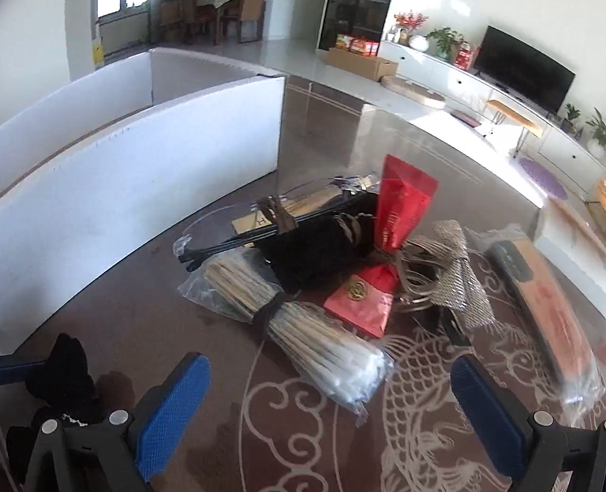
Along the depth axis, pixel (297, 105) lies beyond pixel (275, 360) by 0.26 m.
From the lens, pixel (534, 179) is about 1.59 m away.
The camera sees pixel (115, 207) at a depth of 0.17 m.
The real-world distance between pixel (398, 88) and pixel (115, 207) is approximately 2.61 m.
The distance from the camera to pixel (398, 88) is 2.18 m.
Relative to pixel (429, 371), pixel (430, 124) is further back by 1.65 m.
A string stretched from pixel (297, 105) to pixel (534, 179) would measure 2.08 m.
